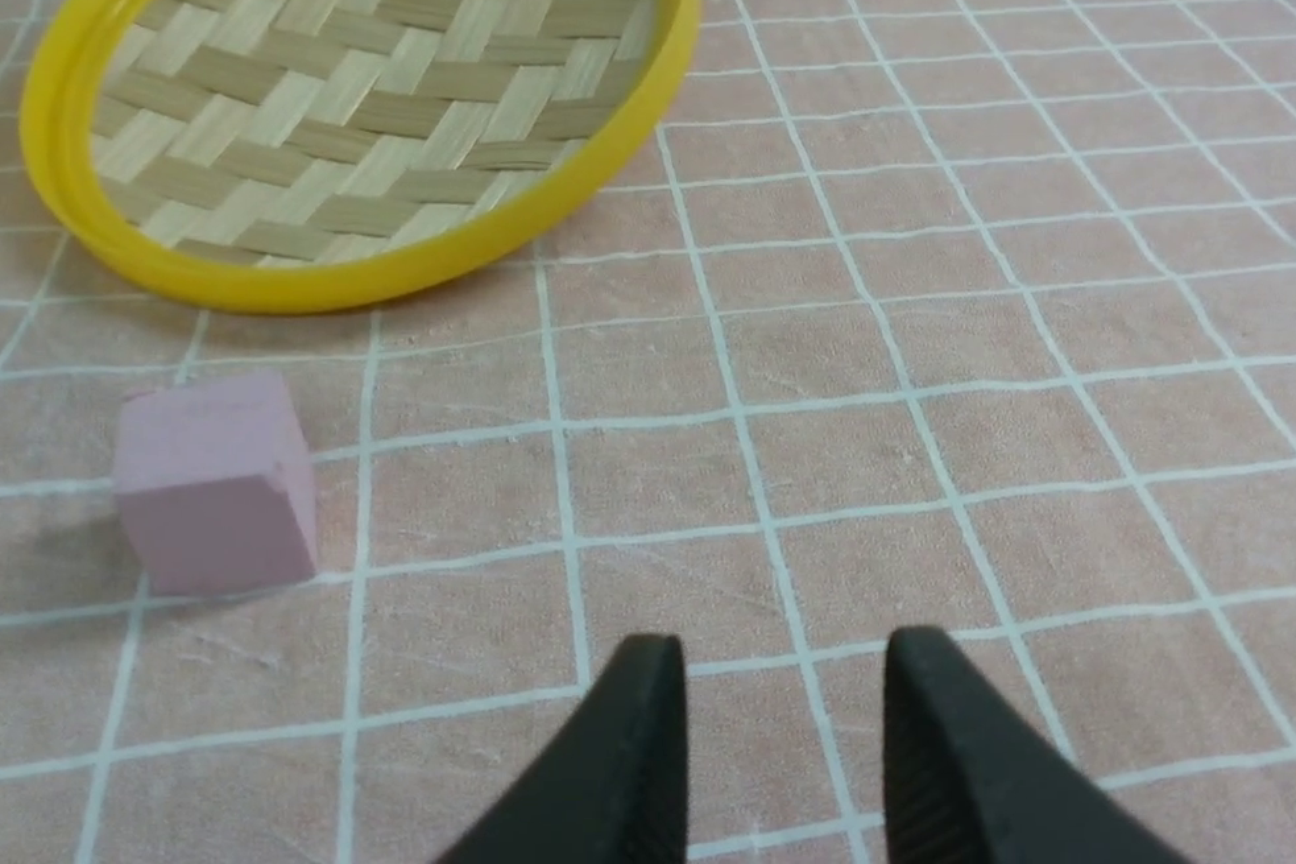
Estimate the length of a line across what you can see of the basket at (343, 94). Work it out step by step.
True size ≈ 21.2 cm
Opposite edges: (23, 114), (662, 114)
Size in pixels = 662 − 23 = 639 px
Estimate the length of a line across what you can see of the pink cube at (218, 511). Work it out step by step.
True size ≈ 4.8 cm
Opposite edges: (195, 384), (234, 592)
Size in pixels = √((234 − 195)² + (592 − 384)²) = 212 px
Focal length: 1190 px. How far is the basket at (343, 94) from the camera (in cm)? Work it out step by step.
Distance from the camera = focal length × true size ÷ size in pixels = 1190 × 21.2 ÷ 639 = 39.5 cm
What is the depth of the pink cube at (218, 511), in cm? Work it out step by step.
Distance from the camera = focal length × true size ÷ size in pixels = 1190 × 4.8 ÷ 212 = 26.9 cm
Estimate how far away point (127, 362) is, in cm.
33.1
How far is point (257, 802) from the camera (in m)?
0.236
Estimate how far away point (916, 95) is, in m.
0.459
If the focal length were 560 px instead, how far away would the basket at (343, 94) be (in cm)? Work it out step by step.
Distance from the camera = focal length × true size ÷ size in pixels = 560 × 21.2 ÷ 639 = 18.6 cm
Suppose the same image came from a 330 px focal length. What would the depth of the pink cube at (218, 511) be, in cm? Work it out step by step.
Distance from the camera = focal length × true size ÷ size in pixels = 330 × 4.8 ÷ 212 = 7.5 cm
